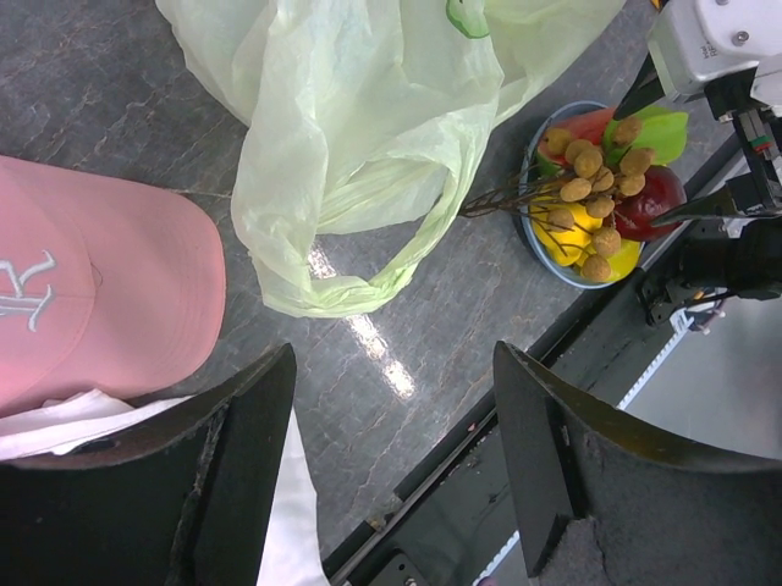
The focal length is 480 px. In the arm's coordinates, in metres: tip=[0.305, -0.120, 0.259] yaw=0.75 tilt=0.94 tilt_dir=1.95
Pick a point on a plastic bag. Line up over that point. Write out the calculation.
Plastic bag: pixel (370, 104)
Spot straight below the gripper: (254, 313)
Error right in the image: about 0.048 m
Error up in the image: about 0.128 m
Image right, in the arm's axes = (cos(yaw), sin(yaw)) = (cos(0.75), sin(0.75)) = (0.732, 0.682)
Image up, in the arm's axes = (-sin(yaw), cos(yaw)) = (-0.682, 0.732)
Move = error right * image right + error up * image up = 0.048 * (0.732, 0.682) + 0.128 * (-0.682, 0.732) = (-0.052, 0.126) m
New position = tip + move = (0.305, -0.120) + (-0.052, 0.126) = (0.253, 0.006) m
Distance to move = sqrt((-0.052)^2 + 0.126^2) = 0.136 m
Lined up already (within 0.02 m)? 0.136 >= 0.02, so no
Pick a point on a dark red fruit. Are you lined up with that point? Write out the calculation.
Dark red fruit: pixel (661, 195)
Spot straight below the gripper: (254, 313)
Error right in the image: about 0.351 m
Error up in the image: about 0.102 m
Image right, in the arm's axes = (cos(yaw), sin(yaw)) = (cos(0.75), sin(0.75)) = (0.732, 0.682)
Image up, in the arm's axes = (-sin(yaw), cos(yaw)) = (-0.682, 0.732)
Move = error right * image right + error up * image up = 0.351 * (0.732, 0.682) + 0.102 * (-0.682, 0.732) = (0.187, 0.314) m
New position = tip + move = (0.305, -0.120) + (0.187, 0.314) = (0.492, 0.194) m
Distance to move = sqrt(0.187^2 + 0.314^2) = 0.365 m
Lined up (within 0.02 m)? 0.365 >= 0.02, so no
